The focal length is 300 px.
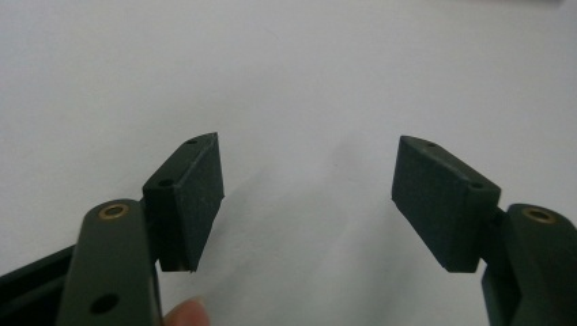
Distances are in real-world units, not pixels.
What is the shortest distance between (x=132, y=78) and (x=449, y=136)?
0.160 metres

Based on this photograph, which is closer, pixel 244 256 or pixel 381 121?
pixel 244 256

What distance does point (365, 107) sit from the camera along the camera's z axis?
5.85 inches

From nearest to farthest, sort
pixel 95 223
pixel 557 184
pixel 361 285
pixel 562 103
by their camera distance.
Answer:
1. pixel 95 223
2. pixel 361 285
3. pixel 557 184
4. pixel 562 103

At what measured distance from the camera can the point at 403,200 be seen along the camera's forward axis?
101 mm

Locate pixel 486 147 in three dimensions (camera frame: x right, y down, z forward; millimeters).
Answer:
(96, -8, 143)

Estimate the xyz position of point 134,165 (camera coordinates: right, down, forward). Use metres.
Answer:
(-0.066, 0.001, 0.125)

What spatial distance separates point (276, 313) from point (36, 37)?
0.183m

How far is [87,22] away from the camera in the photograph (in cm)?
16.3

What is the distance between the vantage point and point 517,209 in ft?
0.226

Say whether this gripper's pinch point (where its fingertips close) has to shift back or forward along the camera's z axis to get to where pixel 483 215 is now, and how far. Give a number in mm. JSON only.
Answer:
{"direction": "back", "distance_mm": 35}

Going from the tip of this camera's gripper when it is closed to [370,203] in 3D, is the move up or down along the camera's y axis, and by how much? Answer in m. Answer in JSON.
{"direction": "down", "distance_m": 0.021}

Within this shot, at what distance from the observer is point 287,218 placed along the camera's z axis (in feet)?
0.391

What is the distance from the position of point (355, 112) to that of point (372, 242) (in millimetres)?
64

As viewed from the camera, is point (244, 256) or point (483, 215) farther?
point (244, 256)

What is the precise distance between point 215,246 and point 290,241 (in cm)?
2.9

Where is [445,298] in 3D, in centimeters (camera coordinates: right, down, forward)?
(5.8, 5.0, 10.9)

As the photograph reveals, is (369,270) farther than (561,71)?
No

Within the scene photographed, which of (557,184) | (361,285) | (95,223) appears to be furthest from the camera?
(557,184)

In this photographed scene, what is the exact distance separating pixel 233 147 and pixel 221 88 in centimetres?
3.5

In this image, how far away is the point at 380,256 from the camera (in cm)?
11.4

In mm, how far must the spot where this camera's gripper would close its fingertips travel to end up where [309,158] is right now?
26

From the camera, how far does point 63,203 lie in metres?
0.116

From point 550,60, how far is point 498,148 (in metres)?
0.084

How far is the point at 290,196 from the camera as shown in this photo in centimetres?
12.4

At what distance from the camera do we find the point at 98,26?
0.531 feet

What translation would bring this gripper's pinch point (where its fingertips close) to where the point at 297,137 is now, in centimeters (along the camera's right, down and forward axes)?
(-0.1, -0.7, 3.0)
